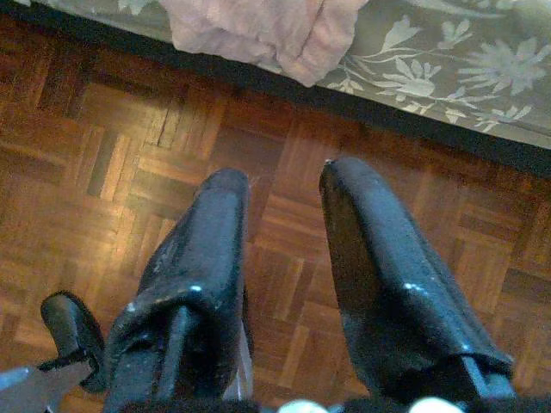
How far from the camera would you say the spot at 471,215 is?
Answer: 28.3 in.
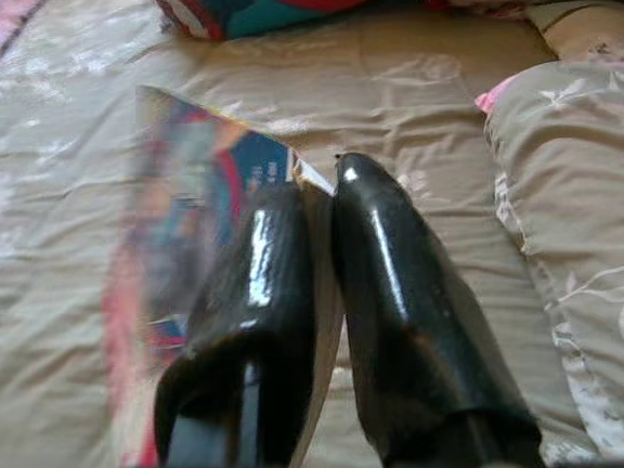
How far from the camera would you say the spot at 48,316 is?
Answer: 17.2 in.
